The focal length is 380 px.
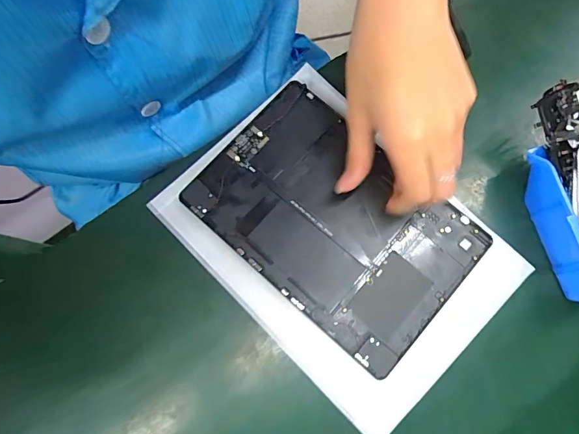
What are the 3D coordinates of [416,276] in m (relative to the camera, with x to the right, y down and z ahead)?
(0.112, 0.052, 0.315)

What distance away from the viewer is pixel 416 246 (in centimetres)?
32.0

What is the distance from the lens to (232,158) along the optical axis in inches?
13.91

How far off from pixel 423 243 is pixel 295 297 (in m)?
0.121

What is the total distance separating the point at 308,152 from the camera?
1.158ft

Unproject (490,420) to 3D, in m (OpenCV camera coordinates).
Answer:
(0.164, 0.167, 0.286)

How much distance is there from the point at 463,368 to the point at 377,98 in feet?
0.759

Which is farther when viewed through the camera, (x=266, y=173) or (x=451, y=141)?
(x=266, y=173)

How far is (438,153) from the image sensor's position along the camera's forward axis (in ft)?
0.802

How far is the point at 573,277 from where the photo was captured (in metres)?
0.274

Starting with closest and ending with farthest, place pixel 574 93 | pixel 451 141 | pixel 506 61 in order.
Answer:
pixel 451 141
pixel 574 93
pixel 506 61

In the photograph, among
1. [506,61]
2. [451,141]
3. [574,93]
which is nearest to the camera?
[451,141]

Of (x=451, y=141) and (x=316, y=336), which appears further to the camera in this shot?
(x=316, y=336)

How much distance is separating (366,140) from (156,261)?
0.233 meters

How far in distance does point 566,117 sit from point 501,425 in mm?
255

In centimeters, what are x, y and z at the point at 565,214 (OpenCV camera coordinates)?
(20.5, -0.2, 25.5)

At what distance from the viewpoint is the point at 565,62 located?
336mm

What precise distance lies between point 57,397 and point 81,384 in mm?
21

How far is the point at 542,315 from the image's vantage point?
310 mm

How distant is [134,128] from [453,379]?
375 mm

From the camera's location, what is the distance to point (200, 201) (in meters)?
0.347

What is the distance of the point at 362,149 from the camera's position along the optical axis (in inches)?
10.81

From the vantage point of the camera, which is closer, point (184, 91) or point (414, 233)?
point (414, 233)
